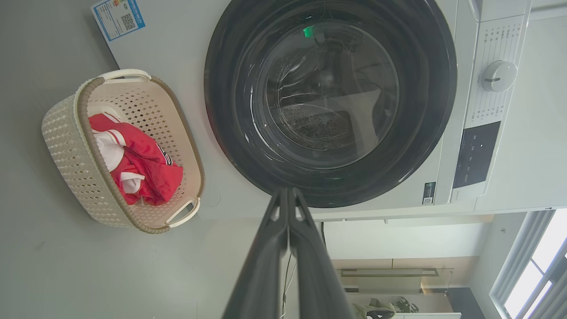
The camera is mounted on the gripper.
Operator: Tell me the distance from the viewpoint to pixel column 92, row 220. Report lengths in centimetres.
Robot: The distance from the camera to pixel column 92, row 220 is 43.8 cm.
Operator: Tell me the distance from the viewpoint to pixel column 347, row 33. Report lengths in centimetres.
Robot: The distance from the camera to pixel column 347, row 33 is 38.4 cm.
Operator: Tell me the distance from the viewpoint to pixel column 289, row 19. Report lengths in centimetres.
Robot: The distance from the camera to pixel column 289, row 19 is 37.6 cm.
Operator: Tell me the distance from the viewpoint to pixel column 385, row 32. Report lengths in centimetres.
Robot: The distance from the camera to pixel column 385, row 32 is 37.2 cm.
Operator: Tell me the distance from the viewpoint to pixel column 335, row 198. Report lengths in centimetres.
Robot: The distance from the camera to pixel column 335, row 198 is 49.5 cm.
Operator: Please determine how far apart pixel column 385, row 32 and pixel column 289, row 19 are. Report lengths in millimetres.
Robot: From pixel column 385, row 32 to pixel column 289, row 19 it is 170 mm.
